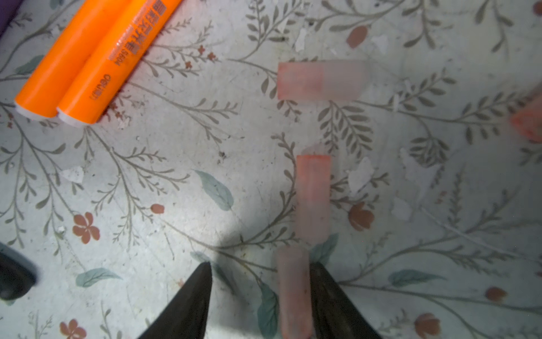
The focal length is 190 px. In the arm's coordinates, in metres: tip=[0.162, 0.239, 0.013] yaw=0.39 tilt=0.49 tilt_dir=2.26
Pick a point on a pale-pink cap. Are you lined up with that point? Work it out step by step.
Pale-pink cap: pixel (293, 290)
Spot straight below the gripper: (260, 268)
Error right in the picture ~ 0.016 m
Error up in the picture ~ -0.009 m
Picture right, in the arm's axes = (cos(yaw), sin(yaw)) = (cos(0.39), sin(0.39)) = (0.925, 0.380)
Picture up, in the arm's axes = (-sin(yaw), cos(yaw)) = (-0.380, 0.925)
Move = error right * picture right + error up * picture up = 0.016 * (0.925, 0.380) + (-0.009) * (-0.380, 0.925) = (0.018, -0.002) m
Goal = tip + move = (0.162, 0.239) + (0.018, -0.002) = (0.180, 0.237) m
Length of the move = sqrt(0.018**2 + (-0.002)**2) = 0.018 m
Lined up (within 0.02 m)? 0.018 < 0.02, so yes
